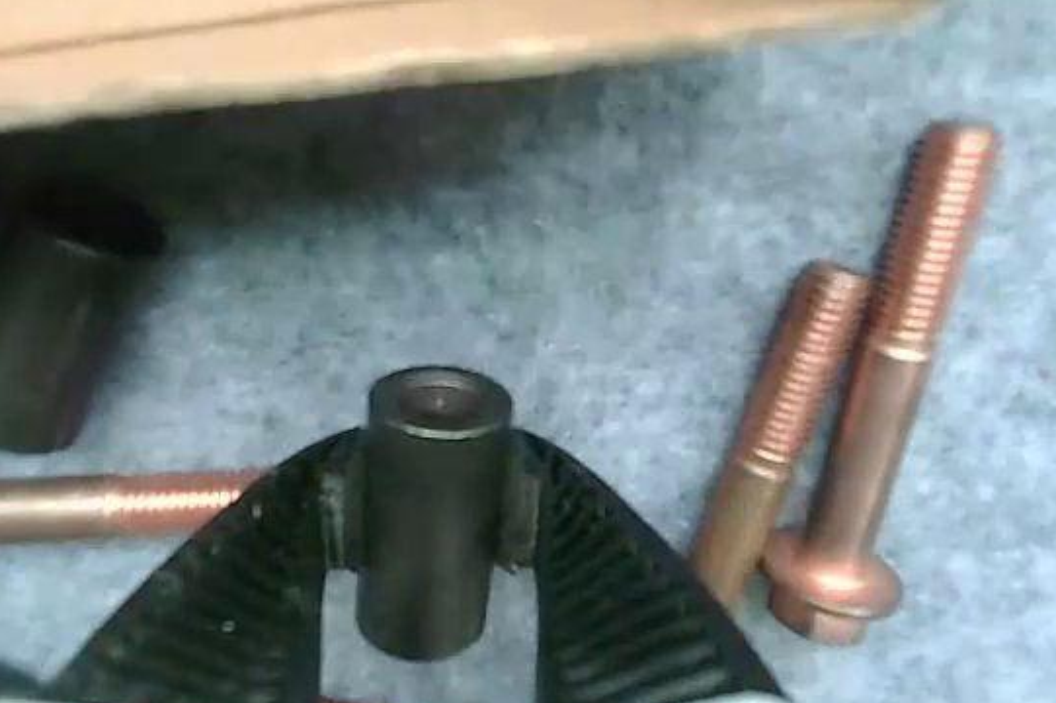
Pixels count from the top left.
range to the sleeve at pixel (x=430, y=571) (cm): 11
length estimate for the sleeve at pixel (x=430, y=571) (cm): 4
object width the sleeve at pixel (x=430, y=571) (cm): 2
